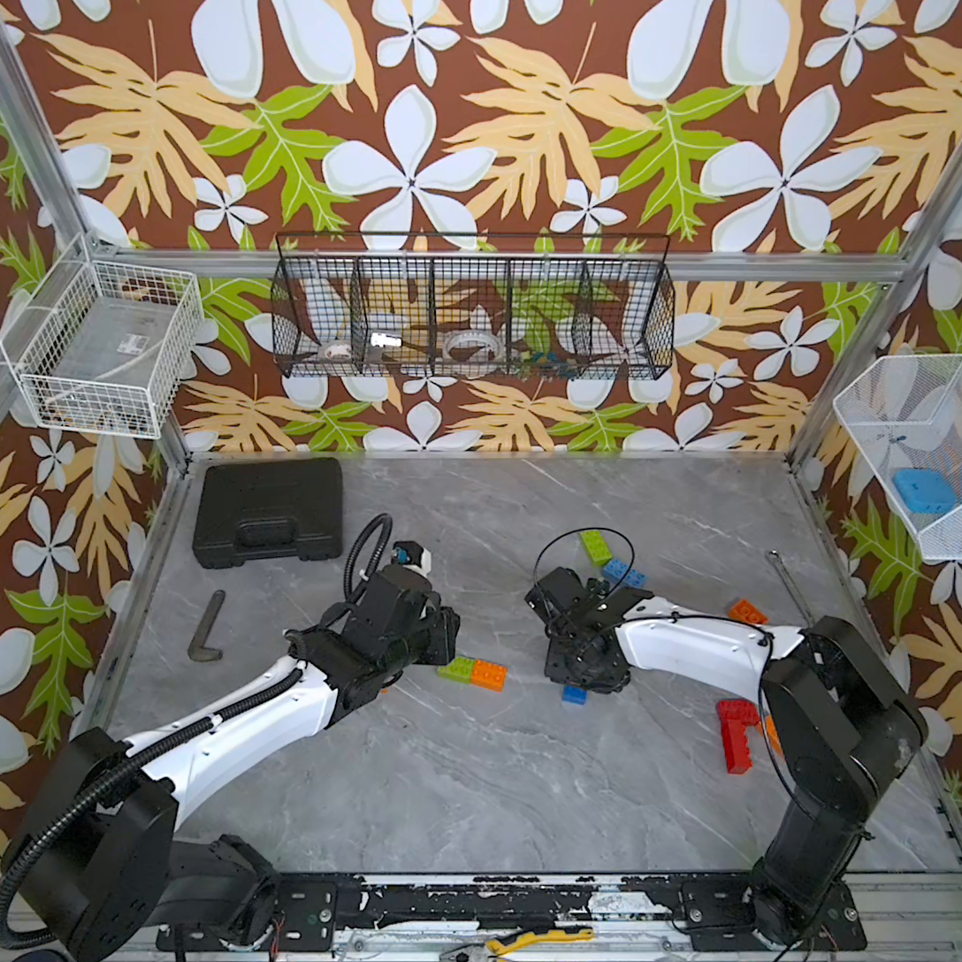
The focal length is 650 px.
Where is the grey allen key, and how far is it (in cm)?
(198, 648), 97.2 cm
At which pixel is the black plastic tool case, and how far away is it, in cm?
(290, 512), 107.1 cm
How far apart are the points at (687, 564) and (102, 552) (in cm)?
94.2
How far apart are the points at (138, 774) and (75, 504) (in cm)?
63.0
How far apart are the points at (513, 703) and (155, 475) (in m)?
0.78
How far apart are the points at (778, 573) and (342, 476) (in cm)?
76.2
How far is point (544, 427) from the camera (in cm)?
122.5
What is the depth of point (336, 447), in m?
1.26
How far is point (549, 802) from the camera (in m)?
0.84
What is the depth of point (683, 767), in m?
0.87
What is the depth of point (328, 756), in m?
0.88
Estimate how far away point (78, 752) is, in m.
0.44
